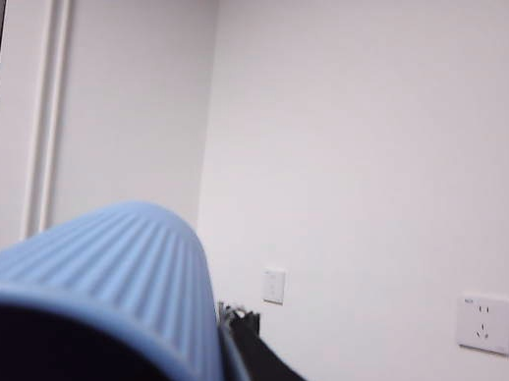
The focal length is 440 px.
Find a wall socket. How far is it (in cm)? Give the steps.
Pixel: (485, 325)
Opposite edges: (483, 351), (486, 295)
Size in pixels = sqrt((486 - 483)^2 + (351 - 295)^2) = 56 px
Physical size ≈ 9.4 cm
Distance from the camera = focal length * physical size / size in pixels = 440 * 9.4 / 56 = 73.9 cm
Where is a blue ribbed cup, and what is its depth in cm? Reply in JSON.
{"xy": [116, 255], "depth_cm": 10.0}
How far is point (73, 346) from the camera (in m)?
0.151
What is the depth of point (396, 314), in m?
0.901
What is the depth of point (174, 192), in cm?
146.3
